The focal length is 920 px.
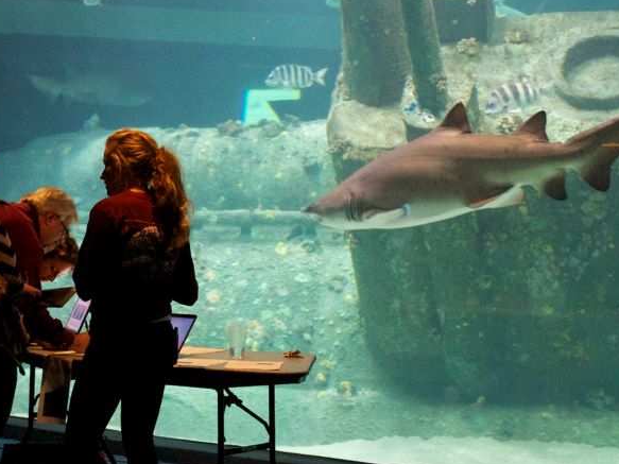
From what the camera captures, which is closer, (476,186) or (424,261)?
(476,186)

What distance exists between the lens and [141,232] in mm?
3067

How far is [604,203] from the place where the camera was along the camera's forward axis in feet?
36.7

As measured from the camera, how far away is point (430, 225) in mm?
10915

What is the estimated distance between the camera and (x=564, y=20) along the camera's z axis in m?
12.4

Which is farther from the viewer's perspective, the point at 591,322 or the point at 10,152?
the point at 10,152

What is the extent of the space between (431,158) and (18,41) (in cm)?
1728

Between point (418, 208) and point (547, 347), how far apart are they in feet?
21.8

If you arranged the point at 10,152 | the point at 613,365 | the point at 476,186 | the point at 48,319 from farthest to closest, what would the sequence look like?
the point at 10,152 → the point at 613,365 → the point at 476,186 → the point at 48,319

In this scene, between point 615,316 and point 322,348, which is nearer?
point 615,316

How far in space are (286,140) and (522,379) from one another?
6760mm

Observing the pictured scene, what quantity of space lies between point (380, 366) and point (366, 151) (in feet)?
12.0

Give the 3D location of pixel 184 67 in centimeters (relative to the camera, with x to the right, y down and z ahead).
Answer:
(-404, -530, 2936)

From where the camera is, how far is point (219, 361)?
3712mm

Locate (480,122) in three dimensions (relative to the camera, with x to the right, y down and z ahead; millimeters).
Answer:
(2220, -1426, 12055)

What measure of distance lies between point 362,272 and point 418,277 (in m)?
0.70

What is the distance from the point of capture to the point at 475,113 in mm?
11585

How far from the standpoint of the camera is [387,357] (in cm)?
1271

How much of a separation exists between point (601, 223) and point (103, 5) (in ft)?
56.4

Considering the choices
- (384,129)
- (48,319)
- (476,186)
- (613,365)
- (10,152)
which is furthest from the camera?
(10,152)

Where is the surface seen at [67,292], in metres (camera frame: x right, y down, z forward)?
(-0.94, 0.23, 3.52)

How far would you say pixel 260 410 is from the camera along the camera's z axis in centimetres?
1649

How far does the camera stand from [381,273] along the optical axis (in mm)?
11441
